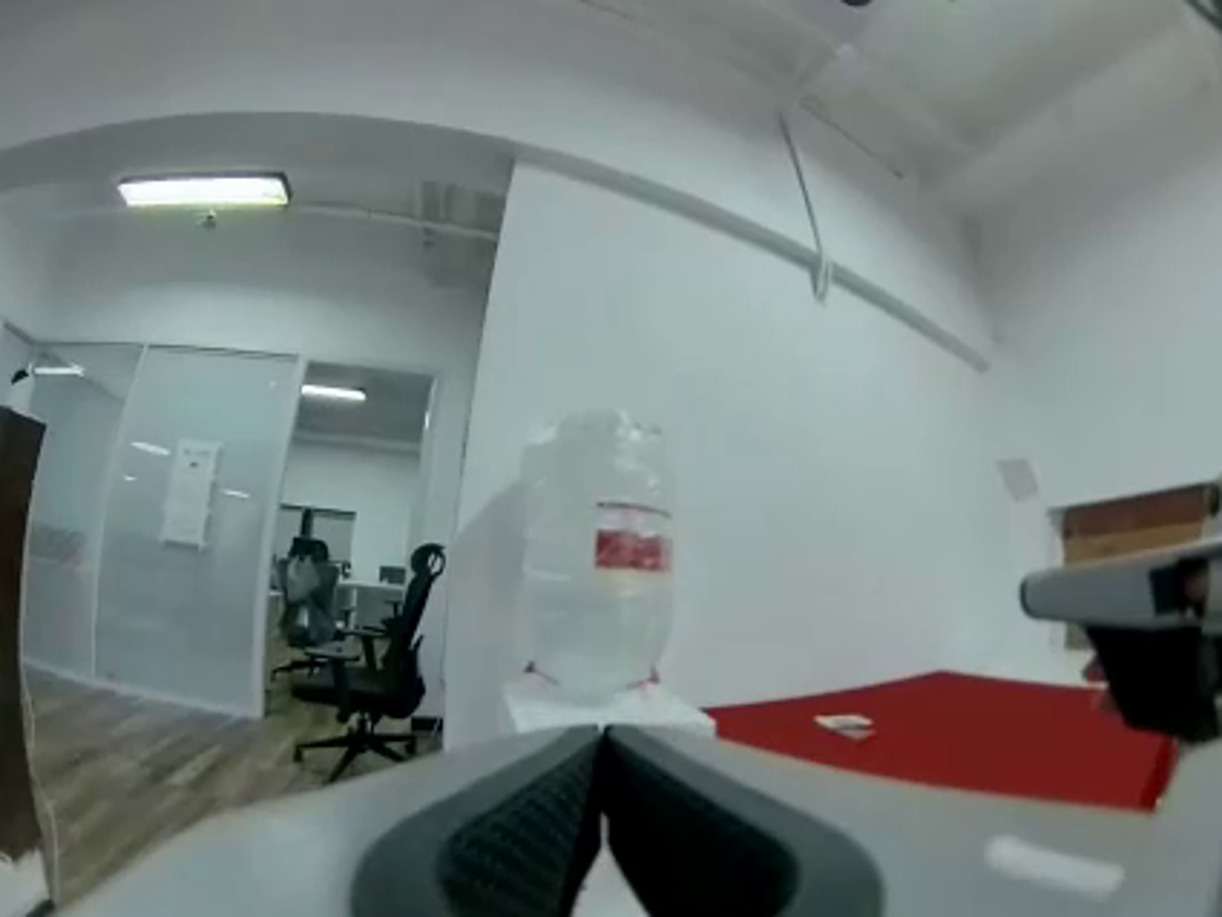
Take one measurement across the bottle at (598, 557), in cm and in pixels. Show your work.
True size ≈ 22.0 cm
Edge pixels: (527, 557), (671, 557)
Apparent size = 671 − 527 = 144 px
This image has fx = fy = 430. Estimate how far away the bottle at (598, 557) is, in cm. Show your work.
Depth = focal length × true size ÷ apparent size = 430 × 22.0 ÷ 144 = 65.7 cm
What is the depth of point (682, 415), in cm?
101.6
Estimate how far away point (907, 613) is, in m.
1.27
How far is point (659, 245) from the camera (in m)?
1.04
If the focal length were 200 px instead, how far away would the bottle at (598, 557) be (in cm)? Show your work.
Depth = focal length × true size ÷ apparent size = 200 × 22.0 ÷ 144 = 30.6 cm
